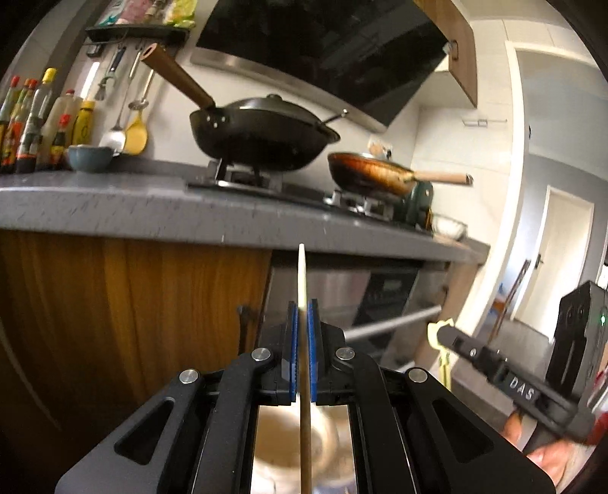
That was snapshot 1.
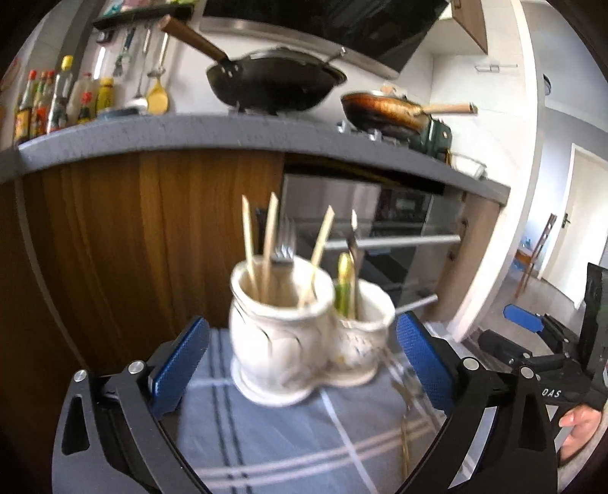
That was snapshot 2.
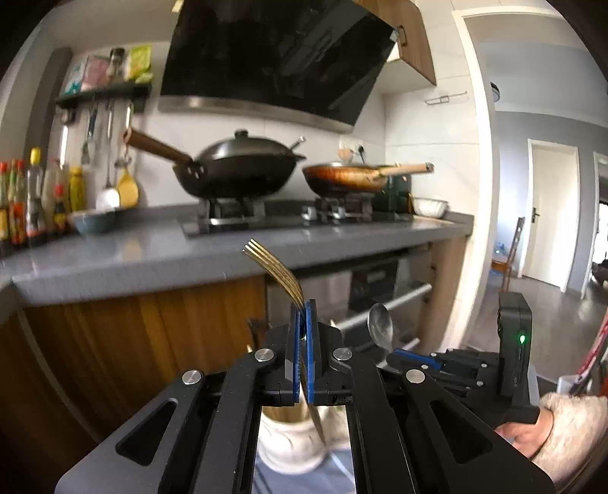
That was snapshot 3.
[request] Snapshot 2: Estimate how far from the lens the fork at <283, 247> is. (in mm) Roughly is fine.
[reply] 222 millimetres
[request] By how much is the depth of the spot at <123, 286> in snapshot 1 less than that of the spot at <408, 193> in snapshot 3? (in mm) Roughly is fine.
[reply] 903 millimetres
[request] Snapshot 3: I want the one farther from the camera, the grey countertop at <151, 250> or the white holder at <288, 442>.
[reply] the grey countertop
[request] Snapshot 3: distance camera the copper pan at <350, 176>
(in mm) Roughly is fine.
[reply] 692 millimetres
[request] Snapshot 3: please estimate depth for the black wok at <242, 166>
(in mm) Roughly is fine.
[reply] 483 millimetres
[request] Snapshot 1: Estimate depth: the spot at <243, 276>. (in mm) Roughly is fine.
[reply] 293 millimetres
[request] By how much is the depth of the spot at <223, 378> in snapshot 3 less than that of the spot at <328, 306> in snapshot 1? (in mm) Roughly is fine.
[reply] 324 millimetres
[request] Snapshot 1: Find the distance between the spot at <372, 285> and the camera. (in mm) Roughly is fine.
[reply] 441 millimetres
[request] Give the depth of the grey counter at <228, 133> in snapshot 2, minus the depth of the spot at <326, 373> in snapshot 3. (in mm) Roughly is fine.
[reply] 186 millimetres
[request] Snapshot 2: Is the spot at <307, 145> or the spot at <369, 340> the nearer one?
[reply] the spot at <369, 340>
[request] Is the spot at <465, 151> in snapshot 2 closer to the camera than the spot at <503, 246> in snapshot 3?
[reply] yes
